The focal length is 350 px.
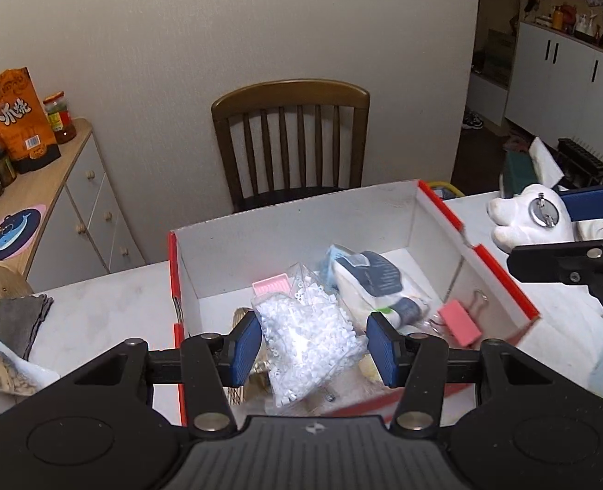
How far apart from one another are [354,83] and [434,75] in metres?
0.311

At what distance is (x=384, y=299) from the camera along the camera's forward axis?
1.032 ft

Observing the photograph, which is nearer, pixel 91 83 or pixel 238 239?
pixel 238 239

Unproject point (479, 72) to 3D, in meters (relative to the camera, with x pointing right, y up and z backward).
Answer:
(1.463, 1.417, -2.330)

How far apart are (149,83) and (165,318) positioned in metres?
0.728

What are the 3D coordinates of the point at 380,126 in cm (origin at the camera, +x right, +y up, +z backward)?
(26.9, 40.9, -112.3)

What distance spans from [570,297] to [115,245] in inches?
40.84

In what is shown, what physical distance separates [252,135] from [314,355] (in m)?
0.955

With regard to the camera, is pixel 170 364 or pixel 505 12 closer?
pixel 170 364

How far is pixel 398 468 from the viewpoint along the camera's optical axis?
4.6 centimetres

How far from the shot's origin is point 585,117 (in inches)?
58.93

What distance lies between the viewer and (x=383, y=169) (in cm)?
125.2

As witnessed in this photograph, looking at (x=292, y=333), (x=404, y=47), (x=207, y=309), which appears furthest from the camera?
(x=404, y=47)

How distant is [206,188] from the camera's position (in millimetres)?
1092

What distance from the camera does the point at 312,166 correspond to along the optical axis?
1111 mm

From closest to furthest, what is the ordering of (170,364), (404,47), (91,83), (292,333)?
(170,364), (292,333), (91,83), (404,47)

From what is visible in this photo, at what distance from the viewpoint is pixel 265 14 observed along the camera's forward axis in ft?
2.557

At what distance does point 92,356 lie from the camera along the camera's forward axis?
33.7 cm

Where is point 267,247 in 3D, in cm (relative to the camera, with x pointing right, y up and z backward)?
(-3.6, -0.3, -37.6)

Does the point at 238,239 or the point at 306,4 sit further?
the point at 306,4

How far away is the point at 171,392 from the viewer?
0.311 metres

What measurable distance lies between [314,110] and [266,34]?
0.278m

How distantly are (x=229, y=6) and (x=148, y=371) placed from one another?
0.937 metres
